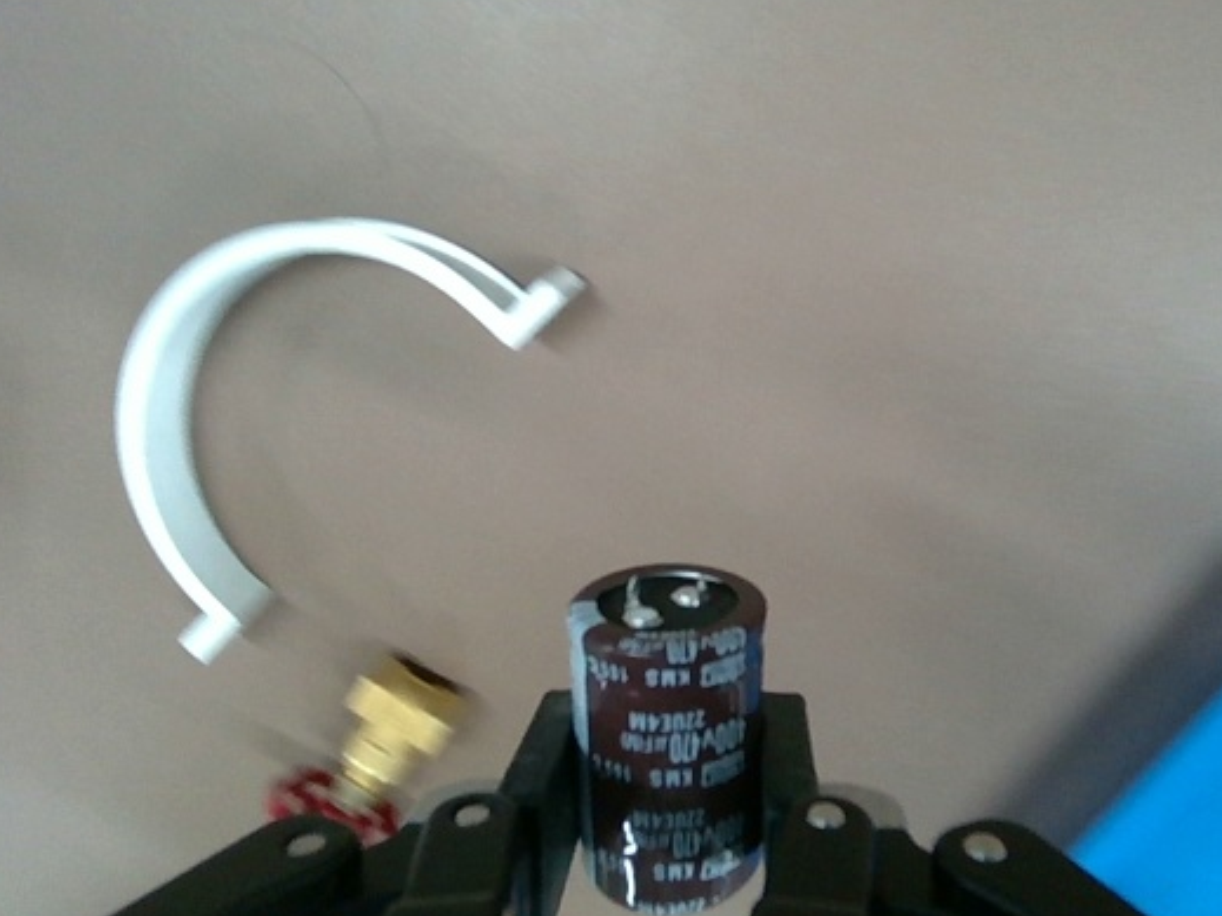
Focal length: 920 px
> What should the robot do to move the dark electrolytic capacitor at x=667, y=740 to where the white curved plastic clip at x=180, y=422 is? Give the distances along the camera's left/right, up/down and forward/back. (Unit: inches) Roughly is fine. Count left and up and forward as positive.
[8, 2, 8]
> Is a finger opening of 2.1 inches wide enough for the dark electrolytic capacitor?
yes
